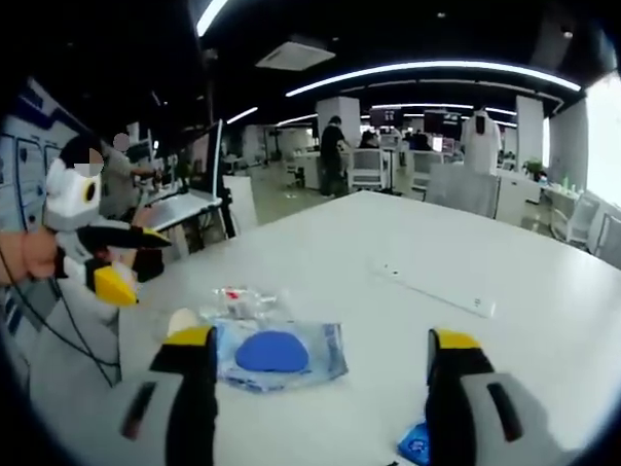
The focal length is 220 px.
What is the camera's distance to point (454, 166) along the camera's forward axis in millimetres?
996

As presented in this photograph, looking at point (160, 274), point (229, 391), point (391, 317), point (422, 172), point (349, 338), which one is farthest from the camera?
point (422, 172)

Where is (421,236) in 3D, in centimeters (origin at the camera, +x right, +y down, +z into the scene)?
(33.7, 0.9, 59.8)

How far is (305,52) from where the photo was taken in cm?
230.4

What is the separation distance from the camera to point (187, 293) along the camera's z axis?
17.42 inches

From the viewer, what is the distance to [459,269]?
1.385 feet

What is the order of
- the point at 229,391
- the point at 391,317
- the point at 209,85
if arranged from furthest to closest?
the point at 209,85
the point at 391,317
the point at 229,391

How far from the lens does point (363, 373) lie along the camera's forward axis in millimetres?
245

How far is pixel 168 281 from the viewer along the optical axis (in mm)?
491

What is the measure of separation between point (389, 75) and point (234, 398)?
18.497ft

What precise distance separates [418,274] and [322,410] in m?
0.35

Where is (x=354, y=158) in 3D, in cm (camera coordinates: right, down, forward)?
(58.7, -100.8, 276.8)

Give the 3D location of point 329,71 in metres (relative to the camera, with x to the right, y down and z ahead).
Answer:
(0.366, -3.431, 3.627)

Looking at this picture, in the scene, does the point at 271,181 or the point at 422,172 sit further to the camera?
the point at 271,181

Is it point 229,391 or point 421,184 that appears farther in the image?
point 421,184

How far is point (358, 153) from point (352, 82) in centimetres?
337.3

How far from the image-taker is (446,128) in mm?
2376

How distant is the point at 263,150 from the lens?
214.61 inches

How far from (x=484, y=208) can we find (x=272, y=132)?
5575mm

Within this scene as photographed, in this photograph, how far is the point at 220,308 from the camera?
0.34 metres

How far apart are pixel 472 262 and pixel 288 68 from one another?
383.7 cm

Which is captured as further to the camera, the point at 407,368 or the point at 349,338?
the point at 349,338

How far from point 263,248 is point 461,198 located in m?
1.08
